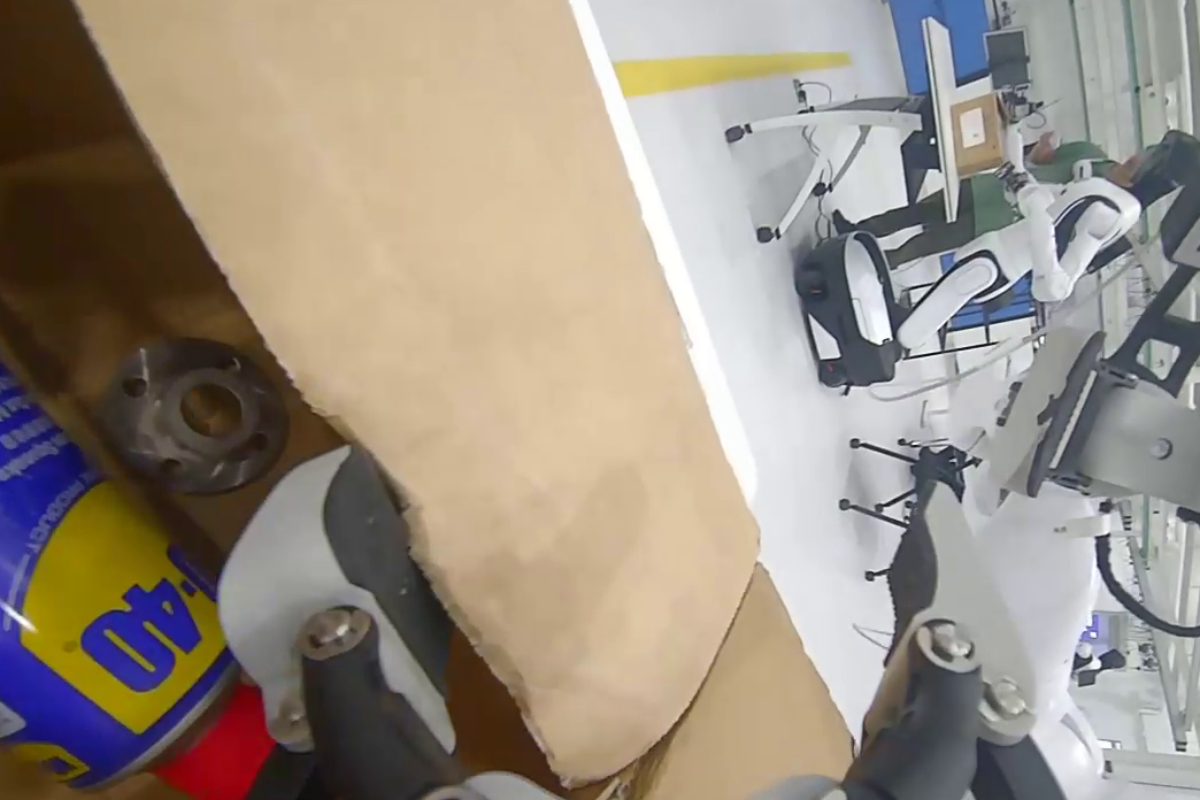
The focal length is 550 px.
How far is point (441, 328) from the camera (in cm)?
11.5
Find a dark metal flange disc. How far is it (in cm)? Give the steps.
Location: (195, 417)
Edges: (154, 479), (241, 353)
Span in the image = √((241 − 154)² + (479 − 353)²) = 153 px
True span ≈ 5.3 cm
Distance = focal length × true span / span in the image = 550 × 5.3 / 153 = 19.1 cm
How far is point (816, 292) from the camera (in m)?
2.559
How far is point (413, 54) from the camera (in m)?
0.108
